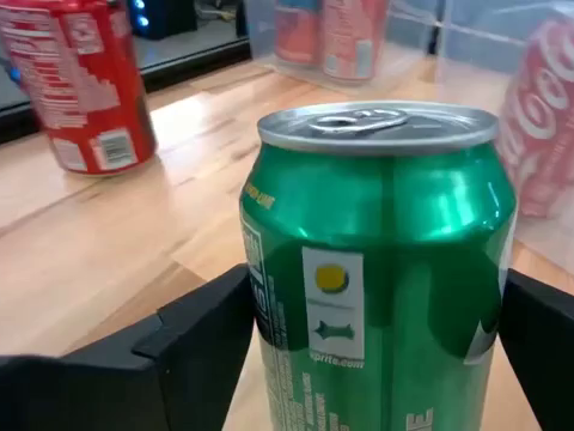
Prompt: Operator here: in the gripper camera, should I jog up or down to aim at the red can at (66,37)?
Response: up

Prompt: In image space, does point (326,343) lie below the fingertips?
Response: yes

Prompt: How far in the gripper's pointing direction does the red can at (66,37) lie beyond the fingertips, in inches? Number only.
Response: 5

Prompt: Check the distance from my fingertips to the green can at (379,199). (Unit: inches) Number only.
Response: 2

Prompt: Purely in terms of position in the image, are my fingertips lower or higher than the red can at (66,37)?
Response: lower

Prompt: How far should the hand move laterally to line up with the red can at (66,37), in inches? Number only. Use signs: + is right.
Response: -6

